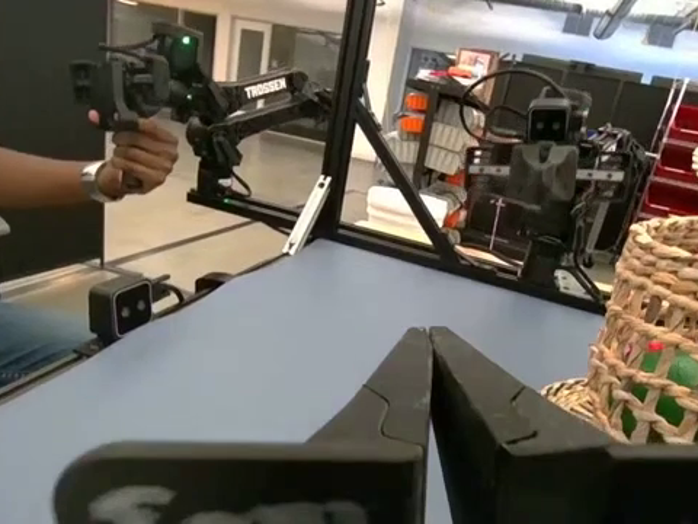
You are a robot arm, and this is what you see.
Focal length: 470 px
[request] What distance separates the spot at (656, 115) from the camera? No need to be exact. Don't use digits.
[reply] Three hundred seventy-eight centimetres
[request] What distance separates the spot at (572, 131) from the camera? No need to be exact. Don't use digits.
[reply] Fifty-three centimetres
[request] What distance separates the spot at (404, 256) from the camera? No need to be exact. Don't use digits.
[reply] Seventy-six centimetres
[request] What distance separates the spot at (86, 294) from the camera? No need to be exact. Don't use digits.
[reply] Two hundred twenty-four centimetres
[request] What distance separates the spot at (618, 383) from the camera? No need to be exact. Don't use digits.
[reply] Twenty-eight centimetres
[request] What distance separates the spot at (262, 342) from the camera? No need to be exact. Don't use digits.
[reply] Forty-six centimetres
[request] i need the depth for the spot at (348, 99)
No need to be exact. Don't use digits.
[reply] Seventy-three centimetres
